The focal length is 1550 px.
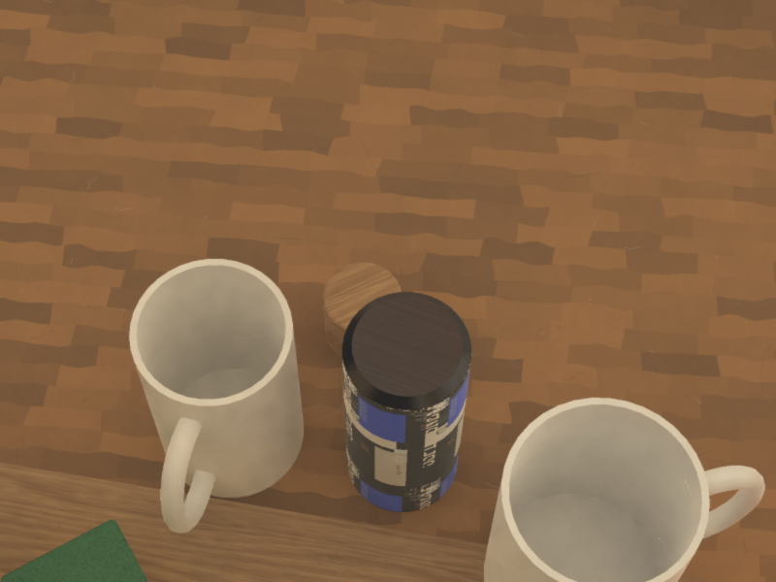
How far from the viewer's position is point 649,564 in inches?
28.34

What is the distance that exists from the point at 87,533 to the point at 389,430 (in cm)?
15.1

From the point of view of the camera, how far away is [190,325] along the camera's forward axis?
2.340 ft

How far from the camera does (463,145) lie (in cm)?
83.1

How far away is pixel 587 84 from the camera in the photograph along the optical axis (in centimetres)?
85.0

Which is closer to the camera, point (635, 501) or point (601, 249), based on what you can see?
point (635, 501)

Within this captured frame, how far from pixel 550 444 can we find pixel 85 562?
8.31 inches

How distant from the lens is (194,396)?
29.90 inches

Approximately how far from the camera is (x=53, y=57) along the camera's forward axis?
855 mm

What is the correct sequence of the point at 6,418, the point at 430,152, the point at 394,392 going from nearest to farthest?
the point at 394,392, the point at 6,418, the point at 430,152

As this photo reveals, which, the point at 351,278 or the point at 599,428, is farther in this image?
the point at 351,278

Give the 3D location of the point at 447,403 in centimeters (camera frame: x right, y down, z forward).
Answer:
(2.4, 4.5, 63.0)

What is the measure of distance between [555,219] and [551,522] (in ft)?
0.551

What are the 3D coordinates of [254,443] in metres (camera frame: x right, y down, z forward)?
(-0.059, 0.068, 0.688)

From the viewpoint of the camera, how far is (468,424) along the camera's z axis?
0.758 meters

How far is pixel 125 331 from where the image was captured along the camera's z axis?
2.558ft

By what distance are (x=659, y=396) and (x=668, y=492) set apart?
10.3cm
